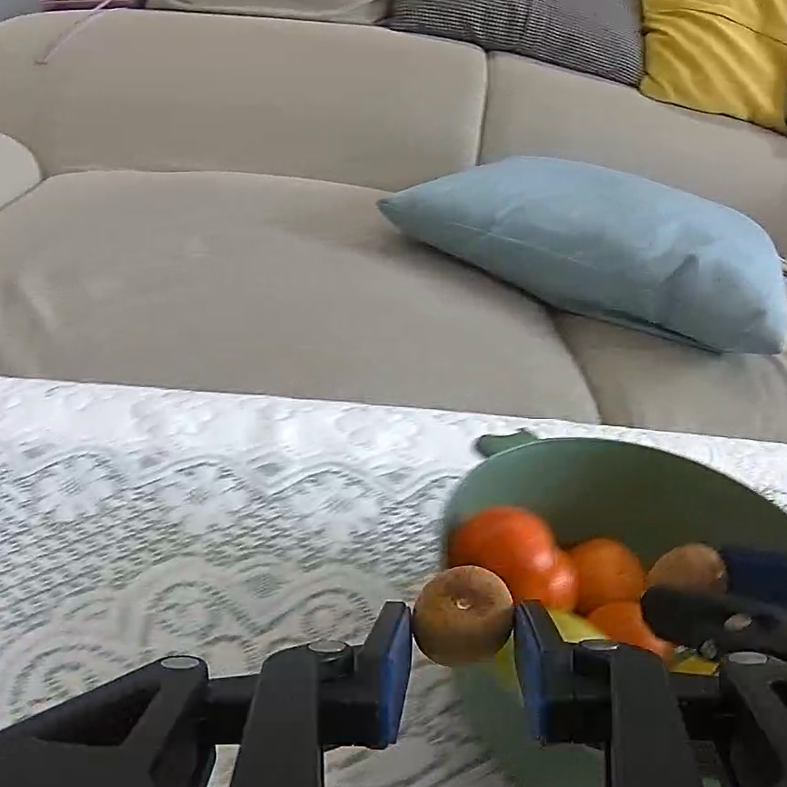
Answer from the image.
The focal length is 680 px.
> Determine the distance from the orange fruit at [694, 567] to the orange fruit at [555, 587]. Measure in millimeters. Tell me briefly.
About 70 mm apart.
